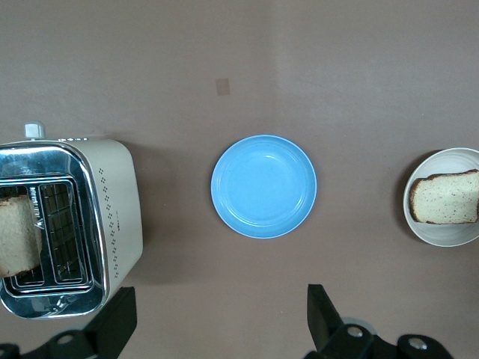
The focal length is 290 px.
(1) teleop here, will the bright blue plate at (263, 188) fit between the pads at 90 mm open? (yes/no)
Solution: no
(2) Please determine how far apart the beige plate at (441, 235) and the toaster at (105, 217) are. Use mm. Answer in a sentence.
Solution: The straight-line distance between the beige plate at (441, 235) and the toaster at (105, 217) is 621 mm.
(3) How do the bright blue plate at (263, 188) and the toaster at (105, 217) compare, which is closer to the camera? Answer in a sentence.
Solution: Of the bright blue plate at (263, 188) and the toaster at (105, 217), nearest the camera position is the toaster.
